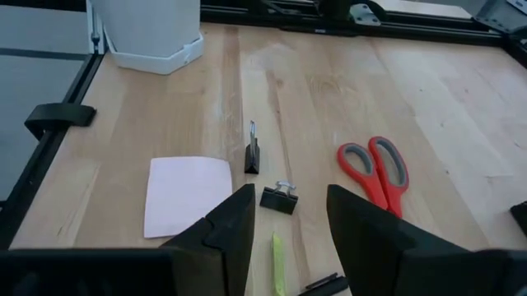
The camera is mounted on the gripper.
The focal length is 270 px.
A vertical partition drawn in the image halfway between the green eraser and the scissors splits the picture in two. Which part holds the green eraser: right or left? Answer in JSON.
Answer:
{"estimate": "left"}
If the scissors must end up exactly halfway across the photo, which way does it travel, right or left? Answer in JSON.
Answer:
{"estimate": "left"}
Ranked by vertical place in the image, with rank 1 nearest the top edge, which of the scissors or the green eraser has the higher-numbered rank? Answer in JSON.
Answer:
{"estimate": "the green eraser"}
